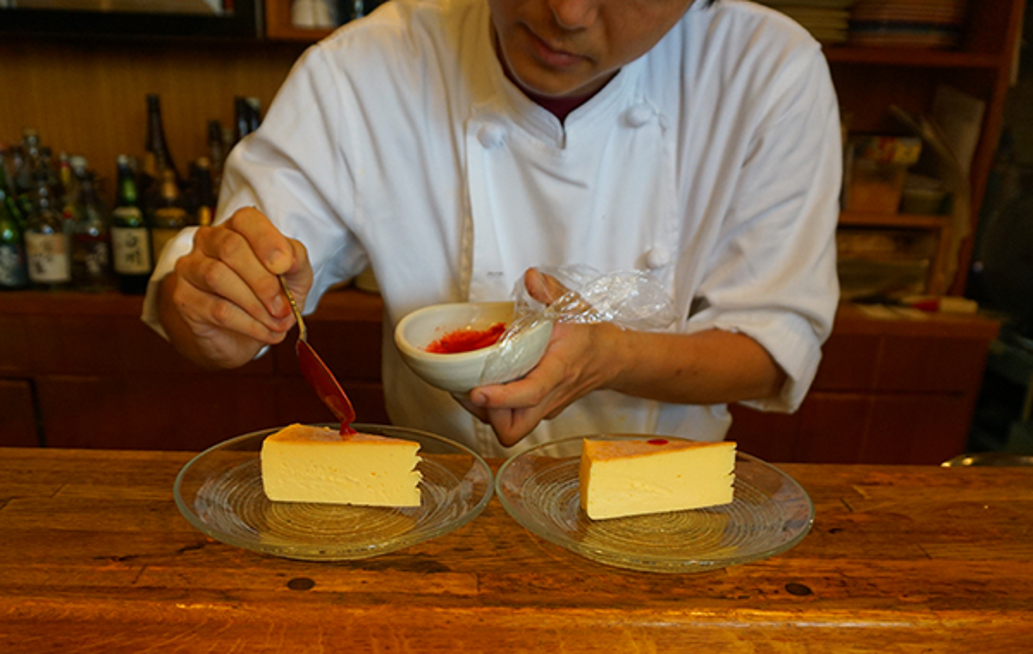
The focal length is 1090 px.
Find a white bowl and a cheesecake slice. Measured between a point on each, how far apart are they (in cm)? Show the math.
White bowl: pixel (472, 360), depth ≈ 78.2 cm
Cheesecake slice: pixel (340, 468), depth ≈ 77.9 cm
Offset in the image plane ≈ 12.3 cm
Depth offset = 78.2 - 77.9 = 0.3 cm
Total distance = √(offset in the image plane² + depth offset²) = √(12.3² + 0.3²) = 12.3 cm
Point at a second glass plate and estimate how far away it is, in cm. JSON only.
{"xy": [661, 532], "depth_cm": 76.2}
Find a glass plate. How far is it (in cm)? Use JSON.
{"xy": [329, 525], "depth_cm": 74.8}
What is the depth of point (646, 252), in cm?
105.0
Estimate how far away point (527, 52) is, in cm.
87.2
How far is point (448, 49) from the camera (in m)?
1.021
